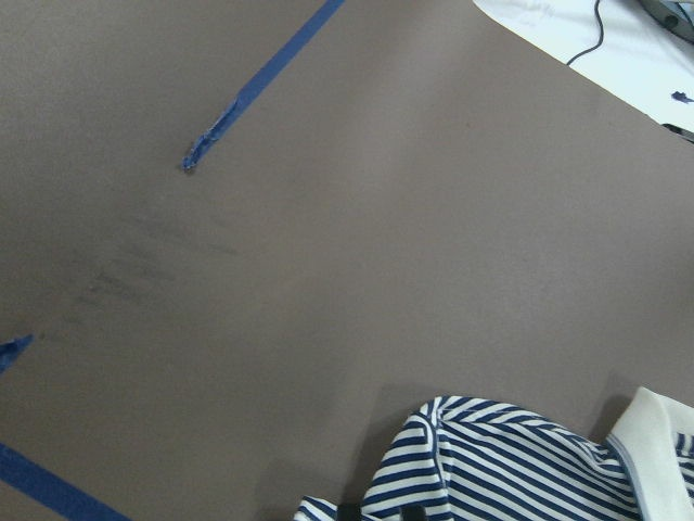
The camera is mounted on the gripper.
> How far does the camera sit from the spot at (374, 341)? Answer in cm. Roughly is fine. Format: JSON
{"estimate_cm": 25}
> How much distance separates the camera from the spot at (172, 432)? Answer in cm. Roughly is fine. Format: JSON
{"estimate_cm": 21}
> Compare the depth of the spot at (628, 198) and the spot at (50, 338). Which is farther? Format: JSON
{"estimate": "spot at (628, 198)"}
